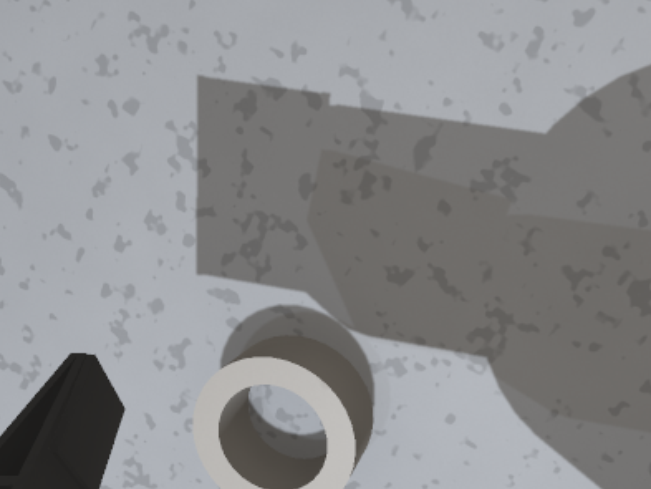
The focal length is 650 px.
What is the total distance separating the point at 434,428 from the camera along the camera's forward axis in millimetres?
185

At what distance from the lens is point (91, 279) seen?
0.21m

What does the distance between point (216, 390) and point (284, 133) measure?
7.3 centimetres

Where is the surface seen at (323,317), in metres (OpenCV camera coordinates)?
(0.000, 0.021, 0.190)

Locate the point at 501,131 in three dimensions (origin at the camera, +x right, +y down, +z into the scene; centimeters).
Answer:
(4.5, -2.9, 16.5)

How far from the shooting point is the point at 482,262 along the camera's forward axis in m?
0.17

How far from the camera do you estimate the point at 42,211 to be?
0.701ft

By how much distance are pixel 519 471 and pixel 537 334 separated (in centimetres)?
4.2

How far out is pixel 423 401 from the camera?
7.26 inches

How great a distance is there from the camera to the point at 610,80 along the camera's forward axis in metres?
0.15

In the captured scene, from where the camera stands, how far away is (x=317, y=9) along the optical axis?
0.17m

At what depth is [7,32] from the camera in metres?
0.21

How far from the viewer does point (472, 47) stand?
0.16m

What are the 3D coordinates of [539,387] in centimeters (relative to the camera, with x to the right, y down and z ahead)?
(5.9, 3.9, 17.3)
